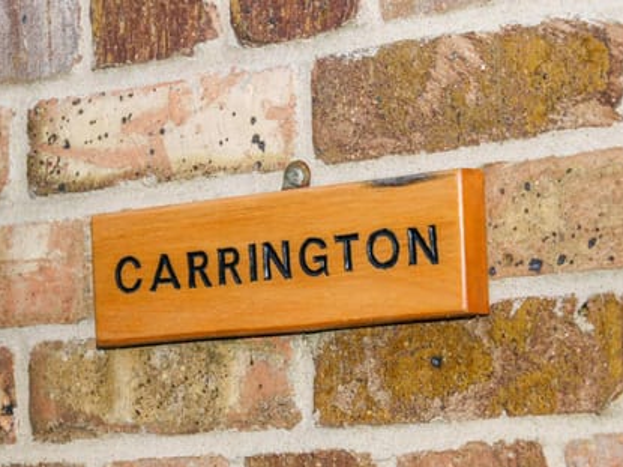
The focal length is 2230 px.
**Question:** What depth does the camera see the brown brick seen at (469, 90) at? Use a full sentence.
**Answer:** Relative to the camera, the brown brick seen at (469, 90) sits at a depth of 1.58 m.

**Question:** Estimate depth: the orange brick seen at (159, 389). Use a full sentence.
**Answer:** The estimated depth of the orange brick seen at (159, 389) from the camera is 1.69 m.

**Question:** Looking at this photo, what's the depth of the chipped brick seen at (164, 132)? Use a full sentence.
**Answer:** The chipped brick seen at (164, 132) sits 1.70 m from the camera.

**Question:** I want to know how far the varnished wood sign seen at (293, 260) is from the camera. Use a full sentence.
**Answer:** The varnished wood sign seen at (293, 260) appears at a camera distance of 1.59 m.

